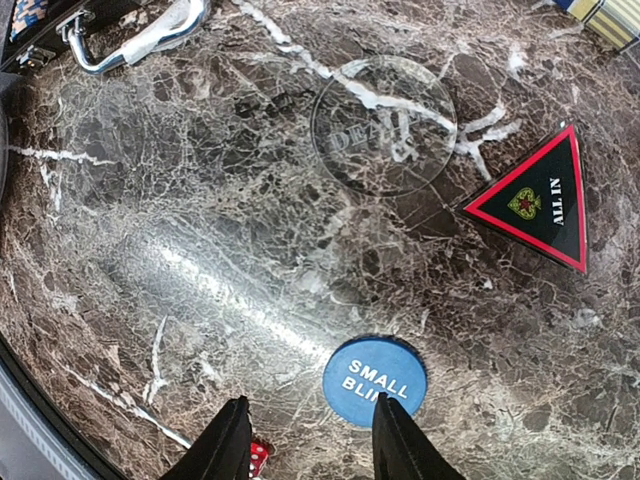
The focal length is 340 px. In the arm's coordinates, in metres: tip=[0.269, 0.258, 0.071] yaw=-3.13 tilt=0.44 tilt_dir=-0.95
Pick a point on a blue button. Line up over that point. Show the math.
Blue button: pixel (367, 367)
Where the gripper would land: (345, 345)
Offset right in the image ≈ 0.011 m
Offset up in the image ≈ -0.010 m
Image right, in the arm's axes = (cos(yaw), sin(yaw)) = (cos(-3.13), sin(-3.13)) = (-1.000, -0.012)
Image up, in the arm's axes = (-sin(yaw), cos(yaw)) = (0.012, -1.000)
Move = offset right × image right + offset up × image up = 0.011 × (-1.000, -0.012) + (-0.010) × (0.012, -1.000) = (-0.011, 0.010) m
Target = tip + move = (0.269, 0.258) + (-0.011, 0.010) = (0.258, 0.268) m
Length of the move = √((-0.011)² + 0.010²) = 0.015 m
Lined up to begin with (within 0.02 m)? 0.015 < 0.02, so yes
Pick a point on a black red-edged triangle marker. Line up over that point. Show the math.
Black red-edged triangle marker: pixel (534, 204)
Where the gripper would land: (345, 345)
Offset right in the image ≈ 0.078 m
Offset up in the image ≈ 0.063 m
Image right, in the arm's axes = (cos(yaw), sin(yaw)) = (cos(-3.13), sin(-3.13)) = (-1.000, -0.012)
Image up, in the arm's axes = (-sin(yaw), cos(yaw)) = (0.012, -1.000)
Move = offset right × image right + offset up × image up = 0.078 × (-1.000, -0.012) + 0.063 × (0.012, -1.000) = (-0.077, -0.064) m
Target = tip + move = (0.269, 0.258) + (-0.077, -0.064) = (0.192, 0.194) m
Length of the move = √((-0.077)² + (-0.064)²) = 0.100 m
Lined up to begin with (within 0.02 m)? 0.100 ≥ 0.02, so no
